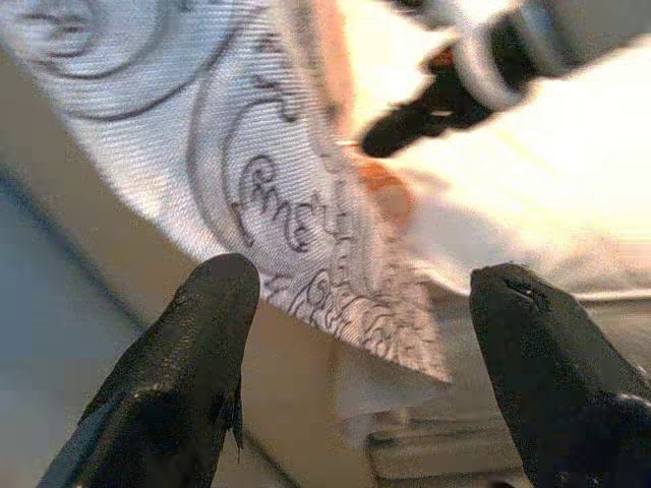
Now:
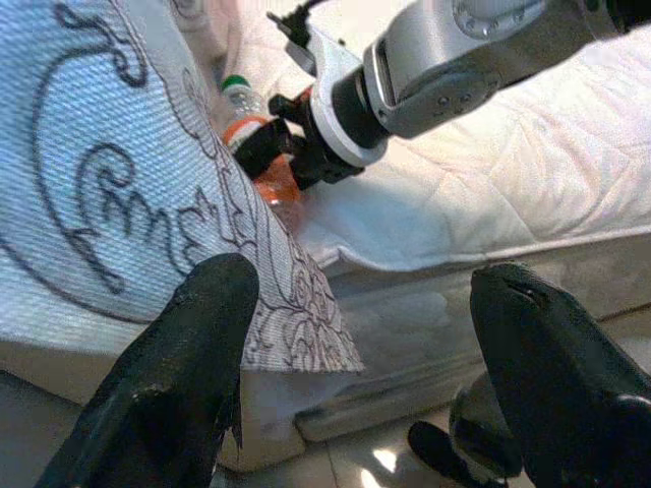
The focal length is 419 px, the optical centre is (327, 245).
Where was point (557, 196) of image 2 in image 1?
out of view
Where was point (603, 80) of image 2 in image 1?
out of view
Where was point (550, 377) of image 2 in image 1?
on the gripper
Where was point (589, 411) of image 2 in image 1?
on the gripper
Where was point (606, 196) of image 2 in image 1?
out of view
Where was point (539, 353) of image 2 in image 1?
on the gripper
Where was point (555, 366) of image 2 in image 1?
on the gripper
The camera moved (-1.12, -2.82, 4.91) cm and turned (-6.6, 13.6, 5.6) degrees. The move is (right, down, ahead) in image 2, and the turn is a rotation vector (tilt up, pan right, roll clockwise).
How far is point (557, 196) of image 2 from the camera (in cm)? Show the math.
In image 1: out of view, so can't triangulate
Depth ≈ 38.6 cm
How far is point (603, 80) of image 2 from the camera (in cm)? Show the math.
In image 1: out of view, so can't triangulate
Depth ≈ 45.5 cm
